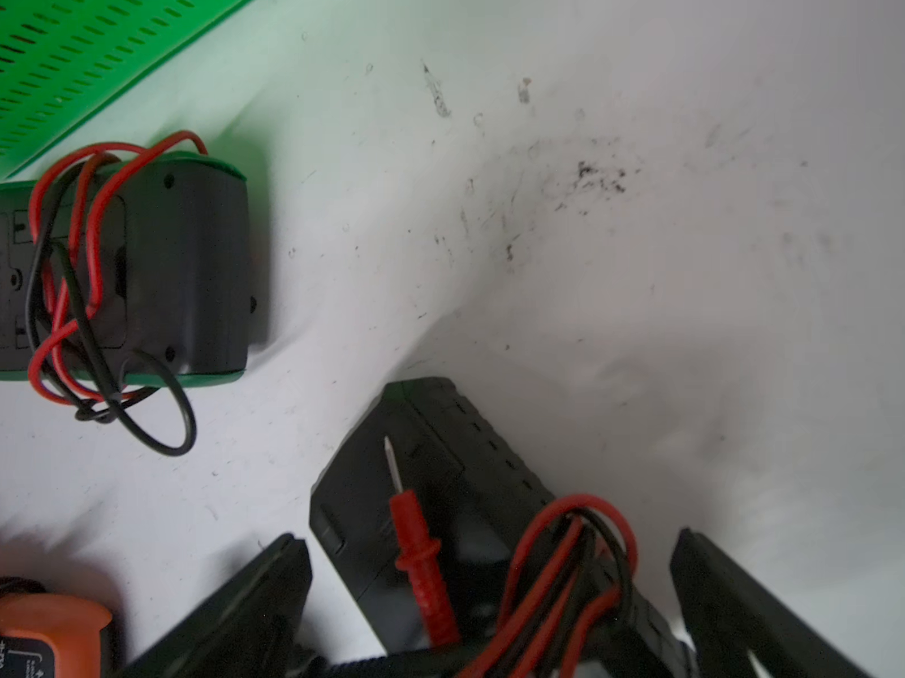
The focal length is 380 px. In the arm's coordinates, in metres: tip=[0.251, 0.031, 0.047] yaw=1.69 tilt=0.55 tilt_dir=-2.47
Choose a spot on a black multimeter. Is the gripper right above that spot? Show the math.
Black multimeter: at (412, 469)
Going straight down, the gripper lands at: (489, 552)
Gap right in the picture ≈ -0.022 m
Gap up in the picture ≈ 0.017 m
Picture right, in the arm's axes = (cos(yaw), sin(yaw)) = (cos(1.69), sin(1.69)) = (-0.119, 0.993)
Picture up, in the arm's axes = (-sin(yaw), cos(yaw)) = (-0.993, -0.119)
Move = gap right · picture right + gap up · picture up = -0.022 · (-0.119, 0.993) + 0.017 · (-0.993, -0.119) = (-0.014, -0.024) m
Target = tip + move = (0.251, 0.031) + (-0.014, -0.024) = (0.237, 0.007) m
Distance to move = √((-0.014)² + (-0.024)²) = 0.028 m
Lined up (within 0.02 m)? 0.028 ≥ 0.02, so no
